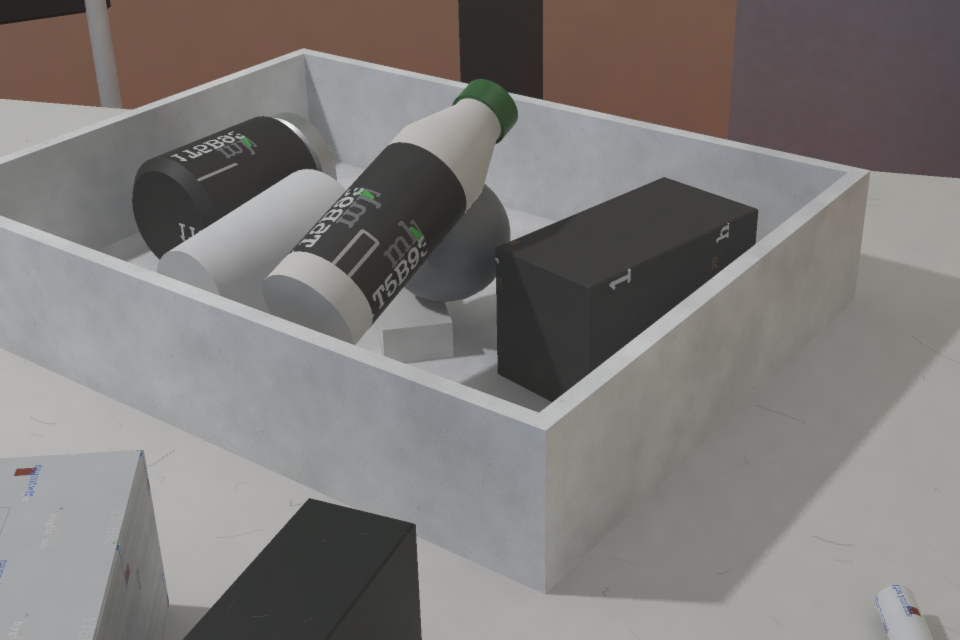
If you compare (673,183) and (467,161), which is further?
(673,183)

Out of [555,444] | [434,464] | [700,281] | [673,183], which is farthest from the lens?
[673,183]

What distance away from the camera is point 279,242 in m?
0.676

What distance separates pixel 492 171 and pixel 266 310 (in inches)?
8.37

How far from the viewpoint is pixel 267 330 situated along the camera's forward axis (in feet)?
1.827

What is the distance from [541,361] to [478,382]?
0.129 feet

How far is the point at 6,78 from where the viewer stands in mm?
3809

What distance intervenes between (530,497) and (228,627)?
14.1 centimetres

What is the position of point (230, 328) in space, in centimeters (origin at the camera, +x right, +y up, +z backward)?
(-10.6, -0.4, -57.2)

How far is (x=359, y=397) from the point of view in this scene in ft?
1.765

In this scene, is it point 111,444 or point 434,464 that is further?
point 111,444

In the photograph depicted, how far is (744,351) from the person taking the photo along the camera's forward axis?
24.33 inches

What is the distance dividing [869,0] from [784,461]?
4.859ft

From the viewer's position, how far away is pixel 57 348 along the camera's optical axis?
66.5cm

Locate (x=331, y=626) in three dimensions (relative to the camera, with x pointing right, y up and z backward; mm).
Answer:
(-44, -91, -398)

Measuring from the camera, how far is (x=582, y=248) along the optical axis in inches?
24.49

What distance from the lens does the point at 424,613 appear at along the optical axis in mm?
509
